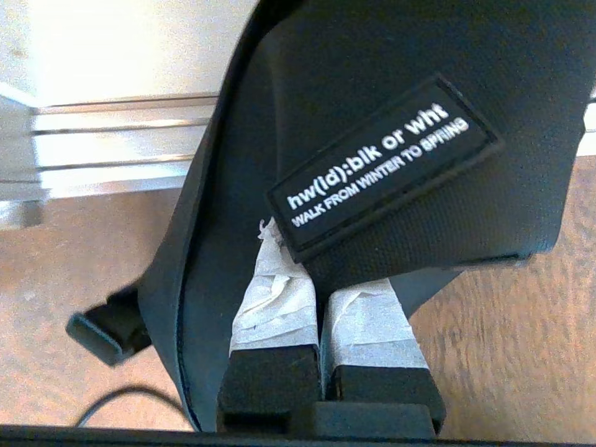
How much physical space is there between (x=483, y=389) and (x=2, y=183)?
0.74 m

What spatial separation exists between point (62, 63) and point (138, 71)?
0.275 ft

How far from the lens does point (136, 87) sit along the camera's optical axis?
0.46 metres

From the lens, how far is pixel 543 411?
0.71 metres

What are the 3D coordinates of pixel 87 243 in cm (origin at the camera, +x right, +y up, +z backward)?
(-28.6, -2.7, -52.4)

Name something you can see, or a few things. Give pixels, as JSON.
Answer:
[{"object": "sewn label", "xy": [383, 164]}]

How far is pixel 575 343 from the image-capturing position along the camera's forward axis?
27.97 inches

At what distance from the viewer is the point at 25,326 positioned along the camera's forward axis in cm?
51.1

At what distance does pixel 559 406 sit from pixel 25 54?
93.9cm

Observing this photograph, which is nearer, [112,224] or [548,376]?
[112,224]

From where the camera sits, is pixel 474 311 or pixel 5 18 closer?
pixel 5 18

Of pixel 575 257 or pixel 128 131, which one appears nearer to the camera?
pixel 128 131

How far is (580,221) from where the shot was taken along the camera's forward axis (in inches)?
27.44

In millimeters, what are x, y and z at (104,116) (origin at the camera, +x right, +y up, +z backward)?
(-228, 126, -459)

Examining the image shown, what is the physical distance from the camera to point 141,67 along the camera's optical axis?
0.46 metres

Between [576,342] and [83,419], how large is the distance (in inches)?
31.41

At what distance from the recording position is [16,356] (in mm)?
509

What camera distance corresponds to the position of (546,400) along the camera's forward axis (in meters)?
0.71
